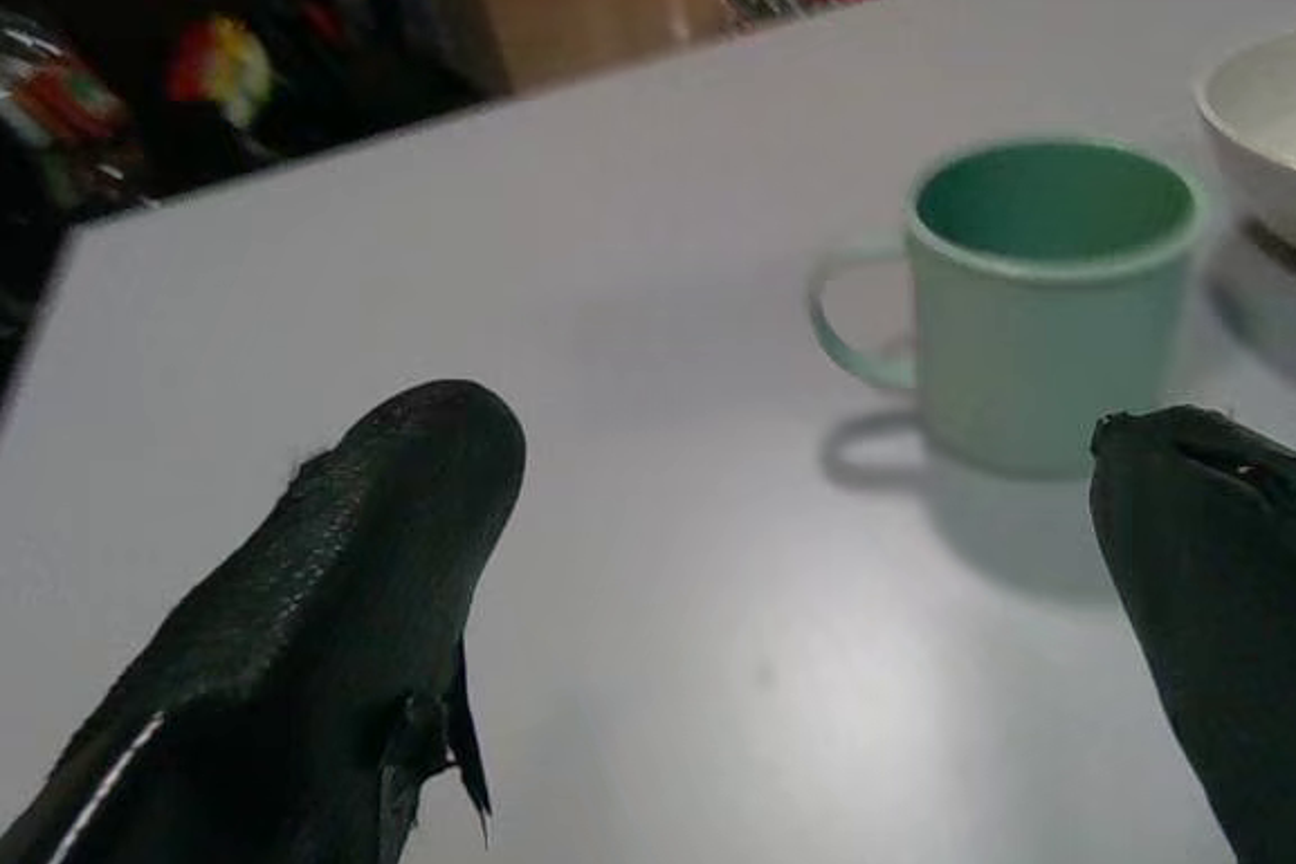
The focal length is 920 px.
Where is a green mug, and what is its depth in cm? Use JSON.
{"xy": [1011, 351], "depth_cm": 25.4}
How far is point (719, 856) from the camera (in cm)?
21.6
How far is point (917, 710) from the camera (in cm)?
23.5
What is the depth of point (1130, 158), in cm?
27.9
